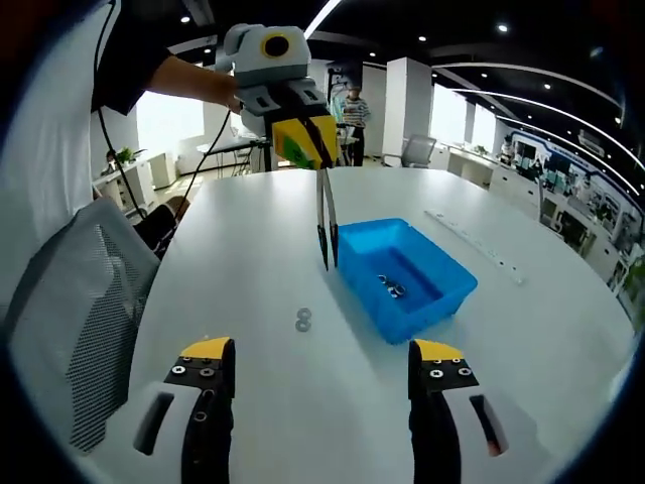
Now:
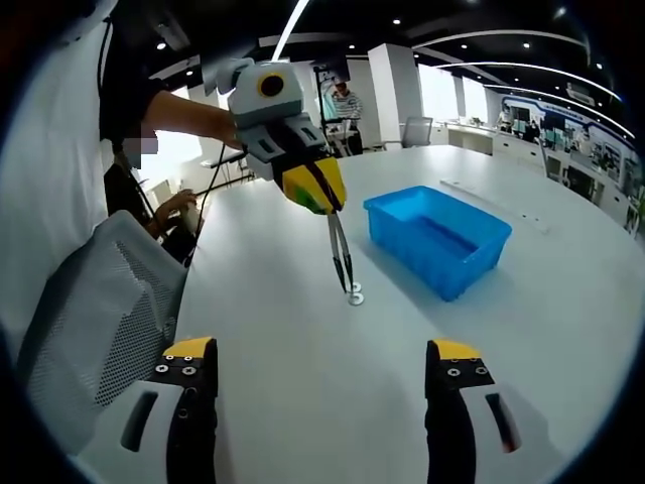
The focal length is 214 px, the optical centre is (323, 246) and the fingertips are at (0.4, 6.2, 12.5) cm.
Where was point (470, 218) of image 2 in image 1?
[438, 262]
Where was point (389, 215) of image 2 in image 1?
[352, 248]
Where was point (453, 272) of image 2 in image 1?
[401, 318]
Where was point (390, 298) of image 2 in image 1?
[336, 331]
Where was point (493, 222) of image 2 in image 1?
[460, 272]
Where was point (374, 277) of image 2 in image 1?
[326, 306]
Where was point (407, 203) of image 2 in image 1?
[379, 234]
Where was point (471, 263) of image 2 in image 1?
[423, 312]
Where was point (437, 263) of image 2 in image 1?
[387, 306]
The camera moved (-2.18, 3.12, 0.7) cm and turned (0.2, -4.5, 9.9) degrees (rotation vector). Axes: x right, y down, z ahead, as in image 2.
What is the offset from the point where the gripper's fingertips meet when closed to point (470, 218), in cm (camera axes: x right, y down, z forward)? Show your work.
Same point in image 1: (438, 262)
Lens distortion: too large to triangulate
Estimated depth ≈ 23.4 cm
Right of the camera ≈ 19.5 cm
Down from the camera ≈ -3.8 cm
From the fingertips = (right, down, depth) - fingertips = (19.5, -3.8, 23.4) - (0.4, 6.2, 12.5) = (19.1, -10.0, 10.9) cm
Would closing now pinch that exact spot? no
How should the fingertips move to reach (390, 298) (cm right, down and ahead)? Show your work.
Same point in image 1: (336, 331)
Lens distortion: small
Corrected for the turn = (336, 331) rotated by (-0.2, 4.5, -9.9) degrees = (368, 328)
Parallax in y = 328 - 298 = 30 px
Pixels from centre = 328 - 246 = 82 px
Depth = (focal length * move down - pixels from centre * move ahead) / parallax = (214 * 3.12 - 82 * 0.7) / 30 = (667.68 - 57.4) / 30 = 610.28 / 30 = 20.3 cm
Right of the camera ≈ 6.7 cm
Down from the camera ≈ 5.3 cm
From the fingertips = (right, down, depth) - fingertips = (6.7, 5.3, 20.3) - (0.4, 6.2, 12.5) = (6.3, -0.9, 7.8) cm
Would closing now pinch that exact spot? no
